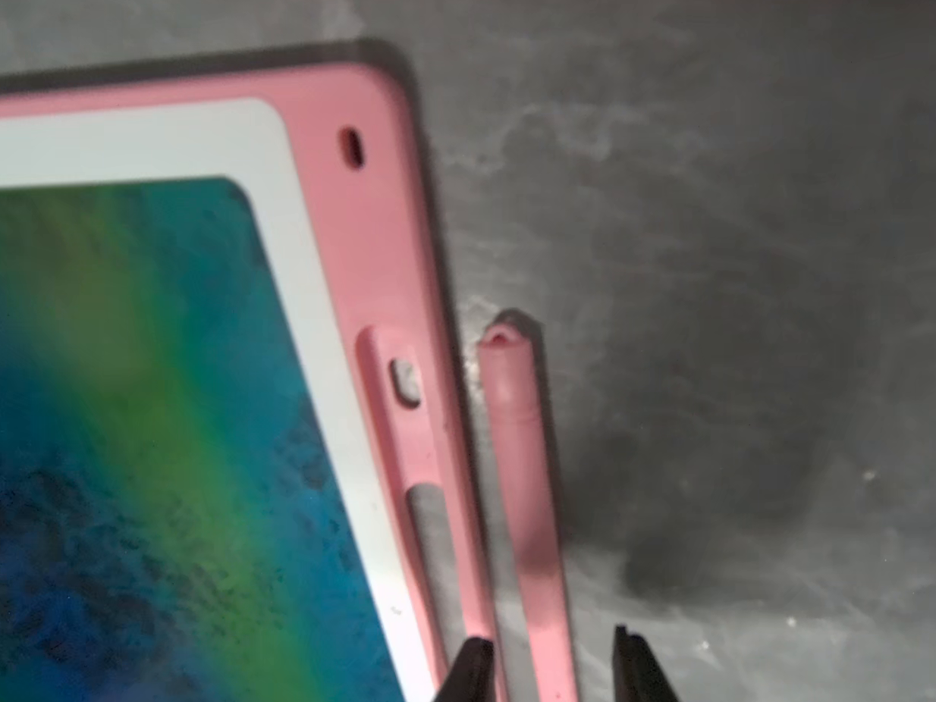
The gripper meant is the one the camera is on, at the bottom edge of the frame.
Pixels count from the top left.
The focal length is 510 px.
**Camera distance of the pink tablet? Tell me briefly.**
8.9cm, roughly.

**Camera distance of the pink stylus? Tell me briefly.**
8.0cm, roughly.

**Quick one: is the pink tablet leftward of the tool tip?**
yep

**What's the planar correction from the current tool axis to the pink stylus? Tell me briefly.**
Go 0.4cm left and 5.6cm up.

